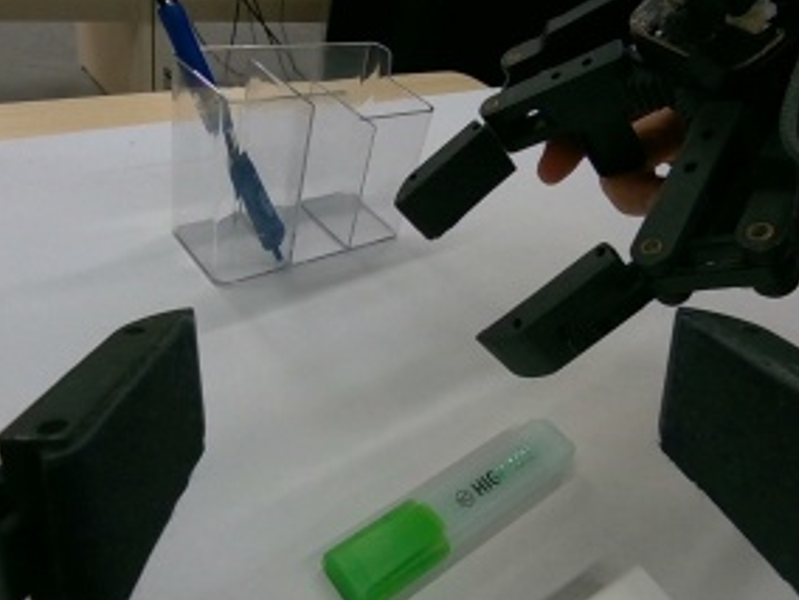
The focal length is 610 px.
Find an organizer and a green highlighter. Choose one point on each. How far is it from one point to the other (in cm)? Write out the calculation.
Organizer: at (313, 111), depth ≈ 28.2 cm
Green highlighter: at (499, 480), depth ≈ 24.2 cm
Difference in the image plane ≈ 17.7 cm
Depth difference = 28.2 - 24.2 = 4.0 cm
Straight-line distance = sqrt(difference in the image plane^2 + depth difference^2) = sqrt(17.7^2 + 4.0^2) = 18.1 cm
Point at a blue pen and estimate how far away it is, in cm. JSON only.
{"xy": [173, 12], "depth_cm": 27.5}
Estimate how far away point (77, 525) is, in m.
0.062
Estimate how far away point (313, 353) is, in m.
0.295
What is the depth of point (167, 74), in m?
1.673
